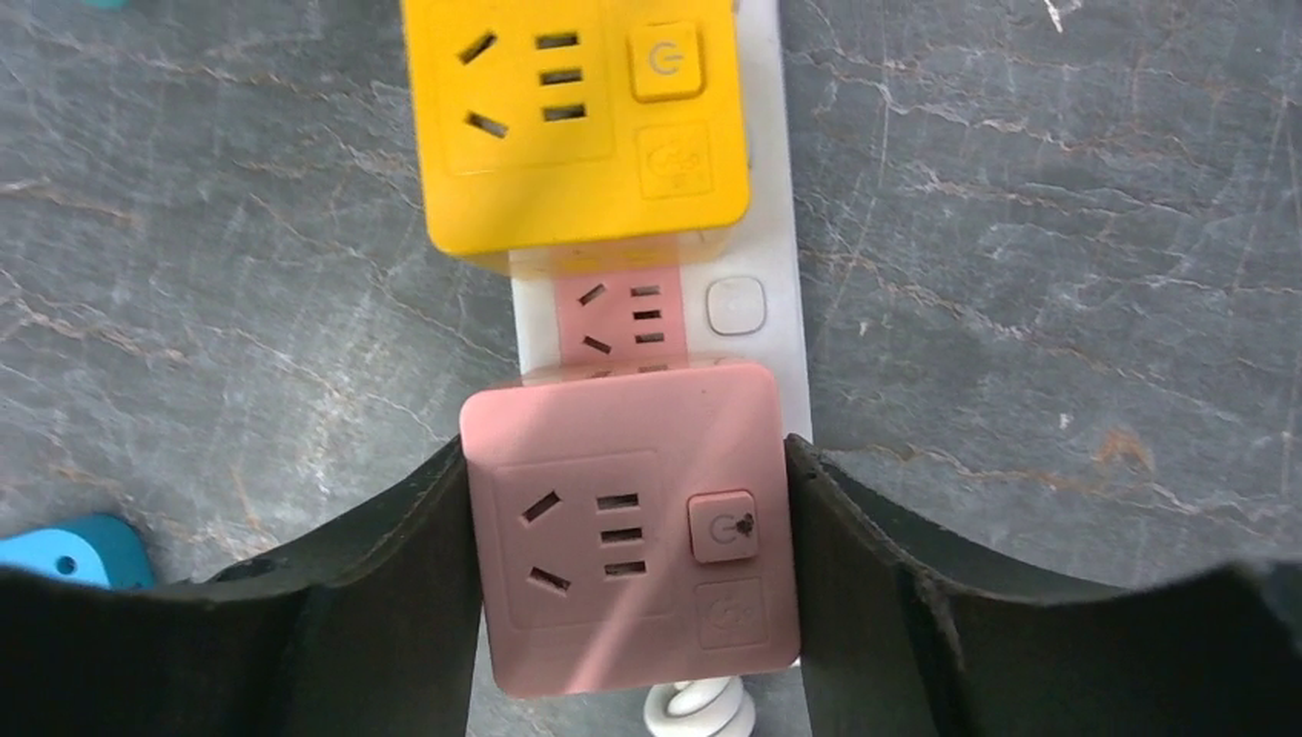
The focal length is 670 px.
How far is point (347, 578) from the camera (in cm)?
7.2
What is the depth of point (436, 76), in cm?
11.8
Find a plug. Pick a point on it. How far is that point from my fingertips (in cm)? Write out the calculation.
Where the fingertips would meet: at (640, 445), depth ≈ 15.0 cm
Plug: at (576, 92), depth ≈ 11.7 cm
Forward = object depth - fingertip depth = 11.7 - 15.0 = -3.3 cm
Right of the fingertips ≈ -1.1 cm
Down from the fingertips ≈ -6.6 cm
Total distance = sqrt(forward^2 + right^2 + down^2) = sqrt((-3.3)^2 + (-1.1)^2 + (-6.6)^2) = 7.5 cm
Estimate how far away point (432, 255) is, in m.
0.207
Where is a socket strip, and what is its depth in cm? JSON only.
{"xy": [757, 261], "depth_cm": 17.0}
